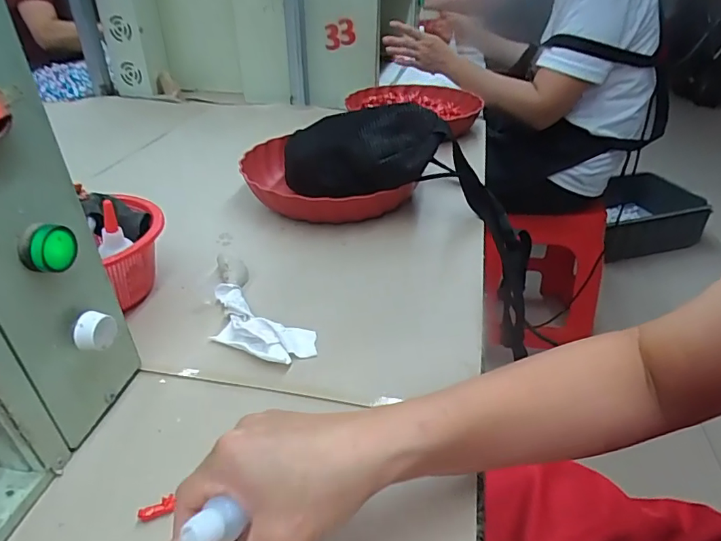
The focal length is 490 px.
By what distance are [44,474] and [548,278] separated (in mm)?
1533

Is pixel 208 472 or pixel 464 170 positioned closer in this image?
pixel 208 472

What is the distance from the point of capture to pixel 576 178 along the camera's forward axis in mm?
1048

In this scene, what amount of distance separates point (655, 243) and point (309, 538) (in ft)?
6.408

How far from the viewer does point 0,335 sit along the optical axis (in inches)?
10.72

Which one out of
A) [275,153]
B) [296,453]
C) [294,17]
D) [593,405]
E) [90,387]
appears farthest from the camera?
[294,17]

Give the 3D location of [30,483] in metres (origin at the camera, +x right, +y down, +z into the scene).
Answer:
(-0.206, 0.133, 0.307)

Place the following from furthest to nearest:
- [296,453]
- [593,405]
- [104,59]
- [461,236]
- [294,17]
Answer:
1. [104,59]
2. [294,17]
3. [461,236]
4. [593,405]
5. [296,453]

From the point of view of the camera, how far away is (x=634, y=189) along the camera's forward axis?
1.965 metres

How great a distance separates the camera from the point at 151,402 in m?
0.374

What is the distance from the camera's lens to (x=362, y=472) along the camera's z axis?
0.244 m

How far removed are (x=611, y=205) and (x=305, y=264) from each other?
1797mm

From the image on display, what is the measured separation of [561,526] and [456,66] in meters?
0.868

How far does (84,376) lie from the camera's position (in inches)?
13.44

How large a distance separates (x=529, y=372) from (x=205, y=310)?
30.1 cm

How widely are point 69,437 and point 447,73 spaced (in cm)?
92.4

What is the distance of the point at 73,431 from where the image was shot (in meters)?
0.337

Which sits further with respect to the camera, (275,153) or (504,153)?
(504,153)

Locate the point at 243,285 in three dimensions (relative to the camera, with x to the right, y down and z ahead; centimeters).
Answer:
(-11.8, 1.5, 49.5)

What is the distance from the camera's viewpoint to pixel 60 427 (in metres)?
0.322

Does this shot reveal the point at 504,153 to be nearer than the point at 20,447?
No

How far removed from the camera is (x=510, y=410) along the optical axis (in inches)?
11.09

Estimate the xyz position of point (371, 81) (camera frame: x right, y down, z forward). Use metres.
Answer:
(0.022, -0.399, 1.040)
